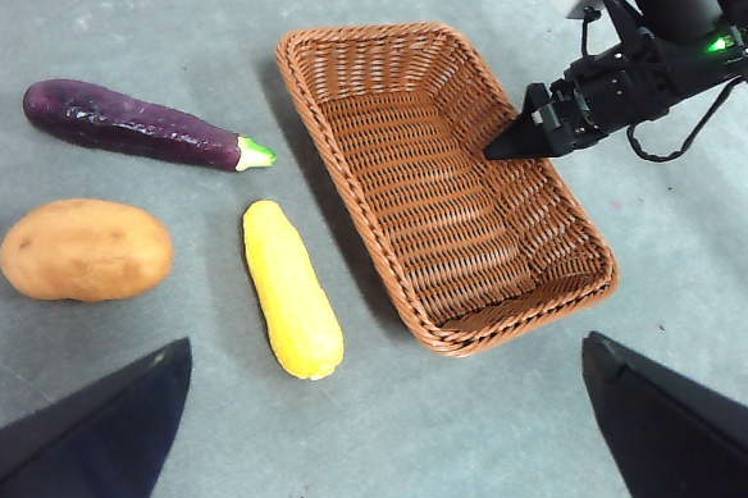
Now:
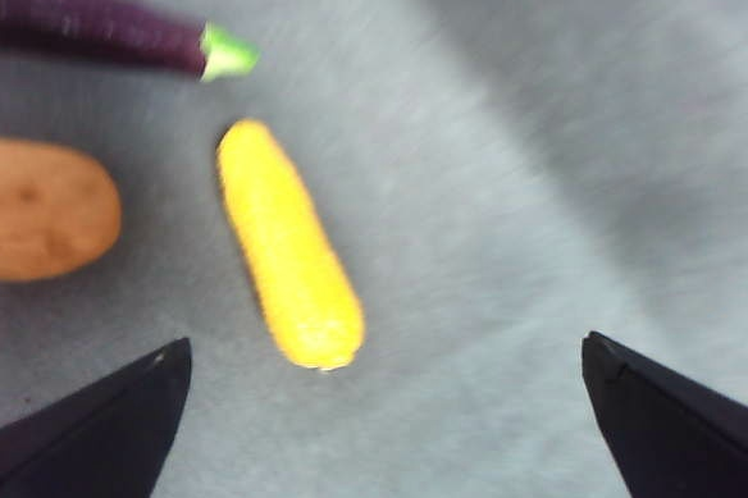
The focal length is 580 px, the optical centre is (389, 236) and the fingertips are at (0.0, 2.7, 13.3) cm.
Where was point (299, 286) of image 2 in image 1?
[297, 312]
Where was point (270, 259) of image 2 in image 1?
[276, 296]
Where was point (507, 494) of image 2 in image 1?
[457, 494]
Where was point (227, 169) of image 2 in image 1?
[248, 232]
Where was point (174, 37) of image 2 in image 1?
[219, 139]
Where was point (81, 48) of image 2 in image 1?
[152, 145]
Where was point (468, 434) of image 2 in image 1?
[425, 443]
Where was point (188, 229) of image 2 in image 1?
[217, 276]
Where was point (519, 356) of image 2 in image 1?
[467, 386]
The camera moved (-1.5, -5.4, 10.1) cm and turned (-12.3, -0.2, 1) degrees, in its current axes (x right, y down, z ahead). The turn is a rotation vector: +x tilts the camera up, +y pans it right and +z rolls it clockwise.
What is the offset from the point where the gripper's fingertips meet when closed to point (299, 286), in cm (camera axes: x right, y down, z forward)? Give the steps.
In image 1: (297, 312)
Lens distortion: small
Corrected for the turn = (297, 312) rotated by (12.3, 0.2, -1) degrees = (300, 189)
Parallax in y = 189 - 286 = -97 px
Pixels from centre = 189 - 236 = -47 px
Depth = (focal length * move down - pixels from centre * move ahead) / parallax = (580 * (-5.4) - (-47) * 10.1) / (-97) = (-3132 - (-474.7)) / (-97) = -2657.3 / (-97) = 27.4 cm
Right of the camera = (x - centre x) * depth / focal length = (299 - 389) * 27.4 / 580 = -4.3 cm
Down from the camera = (y - centre y) * depth / focal length = (286 - 236) * 27.4 / 580 = 2.4 cm
Offset = (right, down, depth) - fingertips = (-4.3, 2.4, 27.4) - (0.0, 2.7, 13.3) = (-4.3, -0.3, 14.1) cm
Would closing now pinch that exact spot? no
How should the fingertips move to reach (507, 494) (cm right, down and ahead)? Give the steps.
In image 1: (457, 494)
Lens distortion: small
Corrected for the turn = (457, 494) rotated by (12.3, 0.2, -1) degrees = (458, 355)
Parallax in y = 355 - 494 = -139 px
Pixels from centre = 355 - 236 = 119 px
Depth = (focal length * move down - pixels from centre * move ahead) / parallax = (580 * (-5.4) - 119 * 10.1) / (-139) = (-3132 - 1201.9) / (-139) = -4333.9 / (-139) = 31.2 cm
Right of the camera = (x - centre x) * depth / focal length = (507 - 389) * 31.2 / 580 = 6.3 cm
Down from the camera = (y - centre y) * depth / focal length = (494 - 236) * 31.2 / 580 = 13.9 cm
Offset = (right, down, depth) - fingertips = (6.3, 13.9, 31.2) - (0.0, 2.7, 13.3) = (6.3, 11.2, 17.9) cm
Would closing now pinch that exact spot? no
